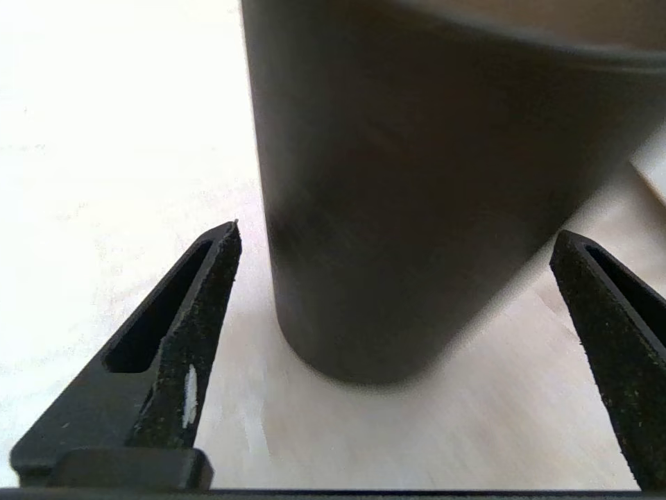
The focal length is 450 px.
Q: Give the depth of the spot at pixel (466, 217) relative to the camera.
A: 7.7 cm
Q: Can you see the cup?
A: yes
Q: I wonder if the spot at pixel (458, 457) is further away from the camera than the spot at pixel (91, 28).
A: no
